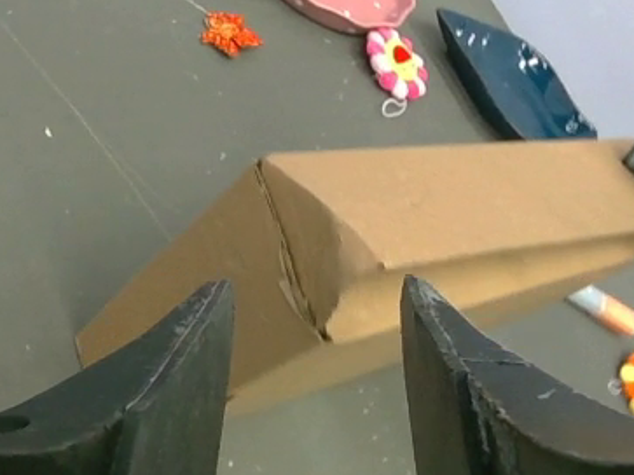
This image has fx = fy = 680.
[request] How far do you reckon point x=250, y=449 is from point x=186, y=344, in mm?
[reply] around 281 mm
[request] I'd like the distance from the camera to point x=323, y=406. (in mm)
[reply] around 406 mm
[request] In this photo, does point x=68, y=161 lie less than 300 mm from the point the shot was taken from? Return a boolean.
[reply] false
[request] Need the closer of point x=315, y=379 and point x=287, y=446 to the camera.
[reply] point x=315, y=379
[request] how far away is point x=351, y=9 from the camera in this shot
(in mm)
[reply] around 609 mm
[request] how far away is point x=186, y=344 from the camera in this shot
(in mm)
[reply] around 104 mm
